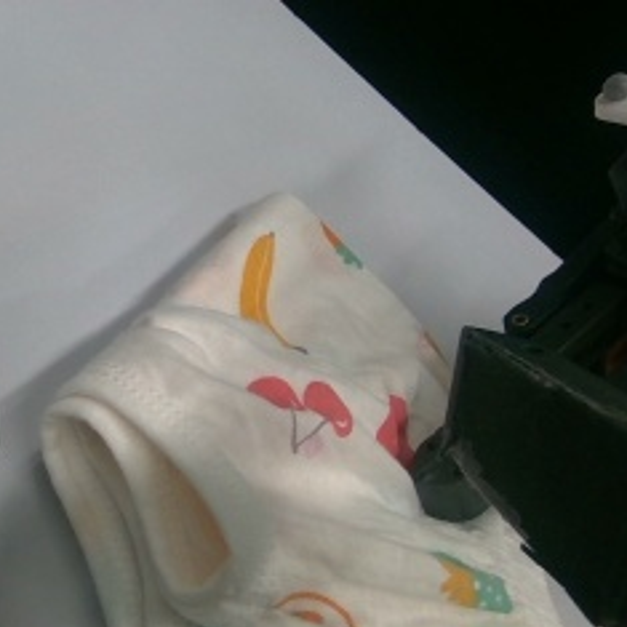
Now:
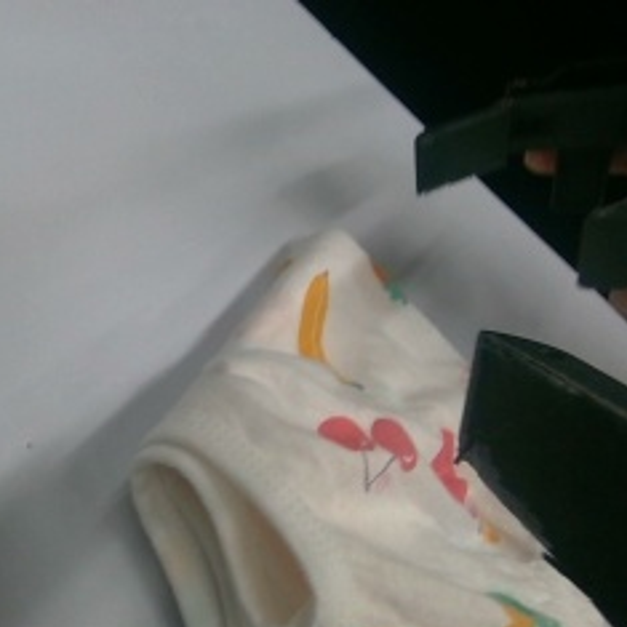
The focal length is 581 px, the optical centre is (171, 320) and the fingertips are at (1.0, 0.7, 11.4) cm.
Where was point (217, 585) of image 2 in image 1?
[137, 549]
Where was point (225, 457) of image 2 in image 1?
[140, 409]
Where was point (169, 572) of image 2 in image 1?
[80, 536]
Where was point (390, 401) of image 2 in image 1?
[335, 366]
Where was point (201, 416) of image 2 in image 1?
[117, 367]
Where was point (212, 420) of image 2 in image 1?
[128, 371]
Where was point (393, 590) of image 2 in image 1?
[323, 546]
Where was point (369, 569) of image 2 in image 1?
[295, 526]
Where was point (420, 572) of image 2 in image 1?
[352, 529]
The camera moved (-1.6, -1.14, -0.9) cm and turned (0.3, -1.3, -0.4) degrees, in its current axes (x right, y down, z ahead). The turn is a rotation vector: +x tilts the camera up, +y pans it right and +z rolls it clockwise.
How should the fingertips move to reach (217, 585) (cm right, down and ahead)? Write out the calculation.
In image 1: (137, 549)
Lens distortion: small
With the camera's turn undone = (137, 549) rotated by (-0.3, 1.3, 0.4) degrees = (149, 552)
Disparity in x = 149 - 217 = -68 px
Pixels from centre = 149 - 171 = -22 px
Depth = (focal length * move right - pixels from centre * move ahead) / disparity = (581 * (-1.6) - (-22) * (-0.9)) / (-68) = (-929.6 - 19.8) / (-68) = -949.4 / (-68) = 14.0 cm
Right of the camera = (x - centre x) * depth / focal length = (217 - 171) * 14.0 / 581 = 1.1 cm
Down from the camera = (y - centre y) * depth / focal length = (585 - 320) * 14.0 / 581 = 6.4 cm
Offset = (right, down, depth) - fingertips = (1.1, 6.4, 14.0) - (1.0, 0.7, 11.4) = (0.1, 5.7, 2.6) cm
Between the fingers? no
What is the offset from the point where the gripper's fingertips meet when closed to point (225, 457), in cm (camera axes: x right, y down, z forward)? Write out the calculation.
In image 1: (140, 409)
Lens distortion: small
With the camera's turn undone = (140, 409) rotated by (-0.3, 1.3, 0.4) degrees = (153, 412)
Disparity in x = 153 - 225 = -72 px
Pixels from centre = 153 - 171 = -18 px
Depth = (focal length * move right - pixels from centre * move ahead) / disparity = (581 * (-1.6) - (-18) * (-0.9)) / (-72) = (-929.6 - 16.2) / (-72) = -945.8 / (-72) = 13.1 cm
Right of the camera = (x - centre x) * depth / focal length = (225 - 171) * 13.1 / 581 = 1.2 cm
Down from the camera = (y - centre y) * depth / focal length = (457 - 320) * 13.1 / 581 = 3.1 cm
Offset = (right, down, depth) - fingertips = (1.2, 3.1, 13.1) - (1.0, 0.7, 11.4) = (0.2, 2.4, 1.7) cm
Between the fingers? no
